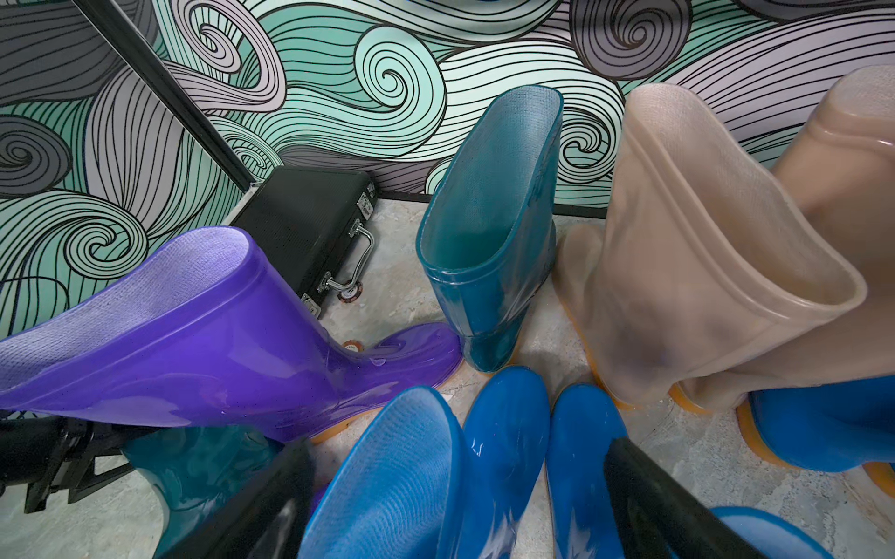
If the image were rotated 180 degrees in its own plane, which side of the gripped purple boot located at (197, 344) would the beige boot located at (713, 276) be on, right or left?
left
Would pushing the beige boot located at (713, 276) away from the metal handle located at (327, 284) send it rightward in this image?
yes
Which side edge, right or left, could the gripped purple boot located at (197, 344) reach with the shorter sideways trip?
left
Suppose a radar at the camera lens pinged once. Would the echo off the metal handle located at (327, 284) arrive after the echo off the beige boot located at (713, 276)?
yes
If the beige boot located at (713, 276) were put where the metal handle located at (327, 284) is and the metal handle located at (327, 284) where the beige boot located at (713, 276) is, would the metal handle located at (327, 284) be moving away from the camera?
no
